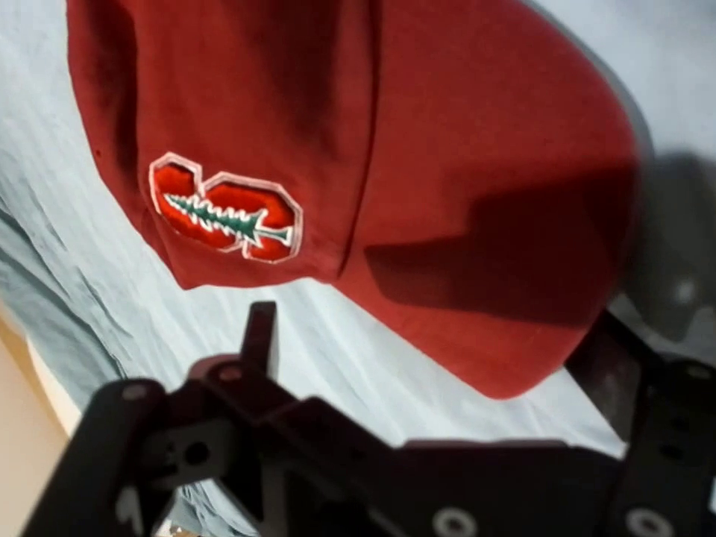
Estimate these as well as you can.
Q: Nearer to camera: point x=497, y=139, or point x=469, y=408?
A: point x=497, y=139
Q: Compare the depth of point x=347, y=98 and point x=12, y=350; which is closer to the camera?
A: point x=347, y=98
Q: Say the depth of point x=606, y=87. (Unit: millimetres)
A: roughly 135 millimetres
